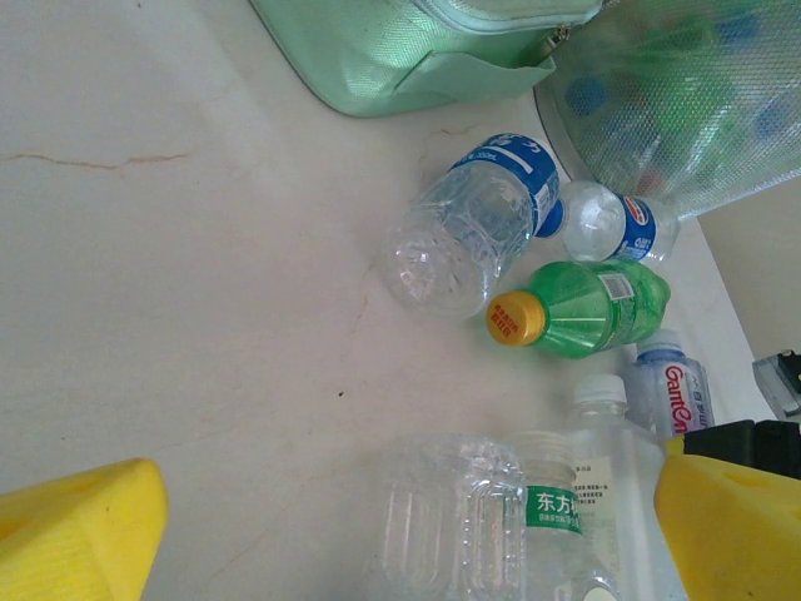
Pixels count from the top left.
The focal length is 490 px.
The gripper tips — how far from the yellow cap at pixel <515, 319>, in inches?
7.1 in.
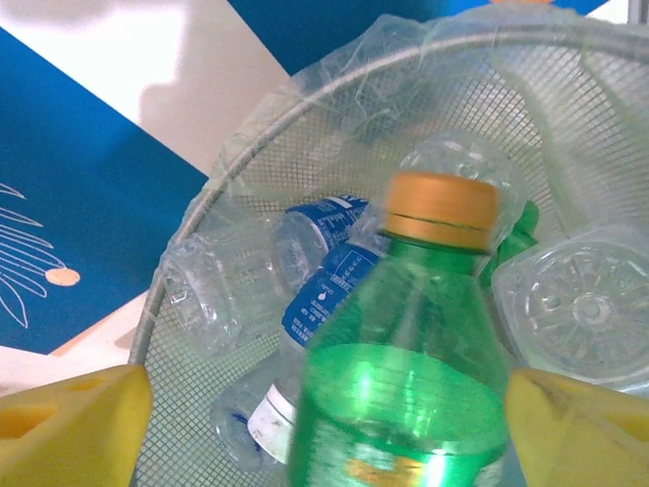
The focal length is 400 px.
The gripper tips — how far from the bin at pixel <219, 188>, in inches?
6.4 in.
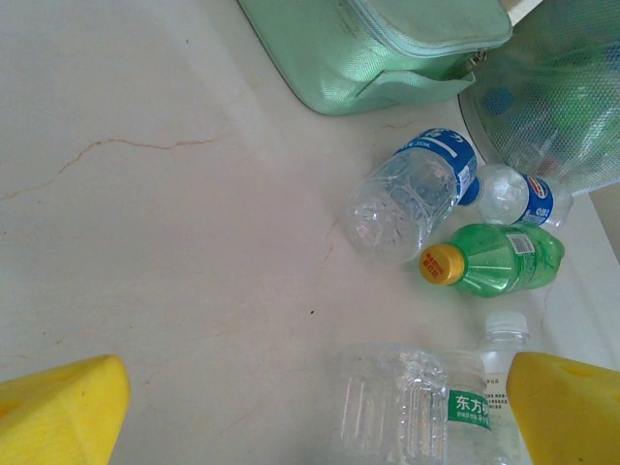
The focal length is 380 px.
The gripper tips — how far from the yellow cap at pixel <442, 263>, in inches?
8.0 in.
